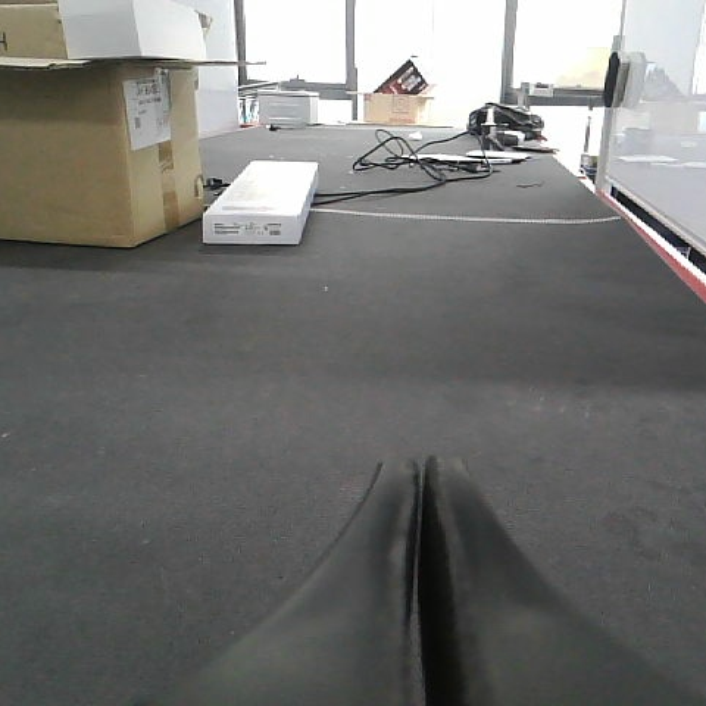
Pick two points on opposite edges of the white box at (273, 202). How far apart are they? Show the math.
Real size ~ 14.5 cm
Edge pixels: (215, 202), (311, 202)
Size in pixels = 311 - 215 = 96 px
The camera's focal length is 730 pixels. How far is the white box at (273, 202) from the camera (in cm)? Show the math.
Distance = focal length * real size / size in pixels = 730 * 14.5 / 96 = 110.3 cm
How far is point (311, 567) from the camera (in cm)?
39.0
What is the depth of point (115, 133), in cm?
95.9
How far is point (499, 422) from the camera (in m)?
0.56
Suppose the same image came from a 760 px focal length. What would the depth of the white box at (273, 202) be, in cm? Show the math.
Distance = focal length * real size / size in pixels = 760 * 14.5 / 96 = 114.8 cm
